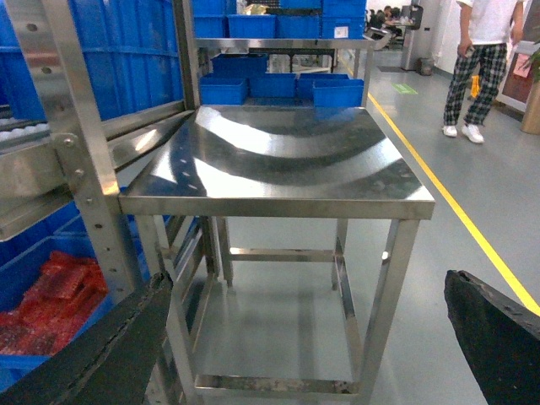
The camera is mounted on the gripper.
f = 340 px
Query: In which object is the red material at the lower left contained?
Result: In a blue bin
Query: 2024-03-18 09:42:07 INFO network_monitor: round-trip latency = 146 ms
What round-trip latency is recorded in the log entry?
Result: The recorded round-trip latency is 146 ms.
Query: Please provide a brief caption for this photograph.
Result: Metal table in a work area
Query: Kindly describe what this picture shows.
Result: The picture shows a shiny, empty metal table between dark gripper fingers, with blue containers to the left and behind it and a person in checked trousers standing near a yellow floor line.
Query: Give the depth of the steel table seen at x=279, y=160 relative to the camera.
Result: 73.1 cm
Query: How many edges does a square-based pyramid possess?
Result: Eight edges
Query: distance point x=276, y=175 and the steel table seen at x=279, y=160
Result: 8.0 cm
